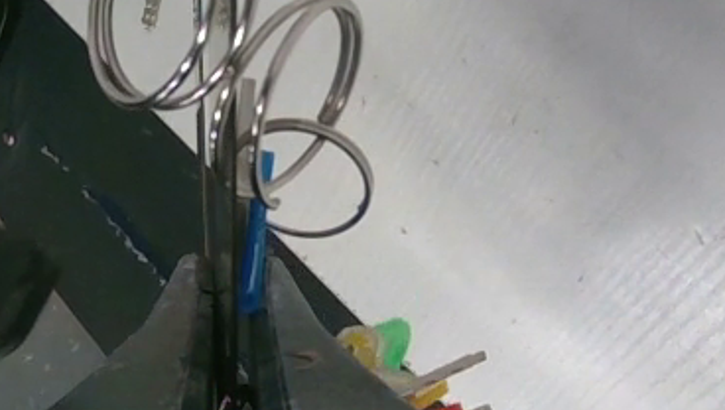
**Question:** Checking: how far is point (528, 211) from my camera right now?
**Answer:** 28.9 cm

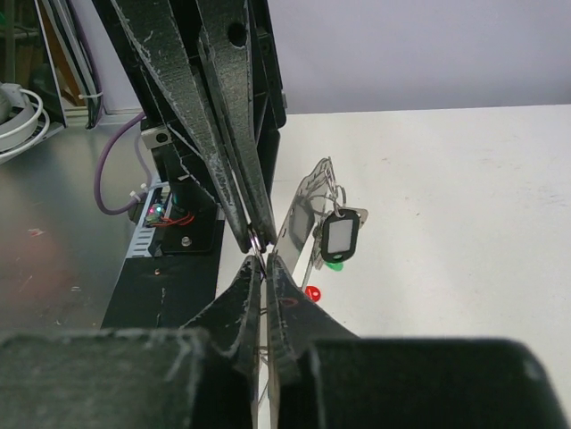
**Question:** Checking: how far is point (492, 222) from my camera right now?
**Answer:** 53.1 cm

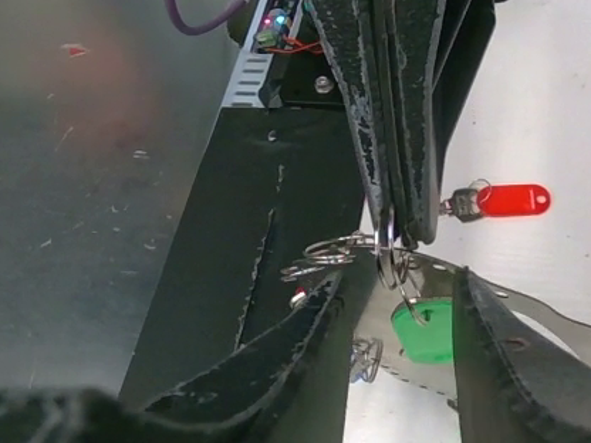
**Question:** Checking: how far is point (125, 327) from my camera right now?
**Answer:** 41.7 cm

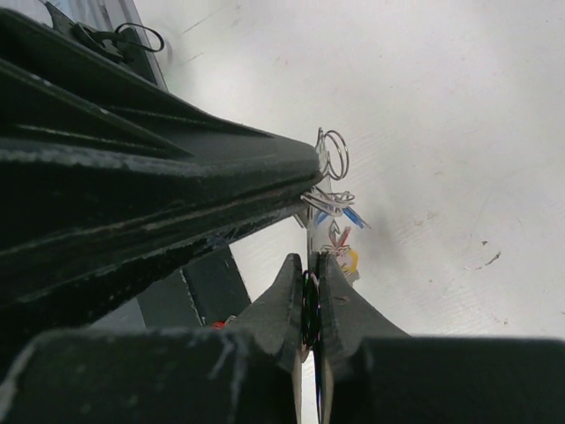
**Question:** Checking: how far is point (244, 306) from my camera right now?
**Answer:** 40.3 cm

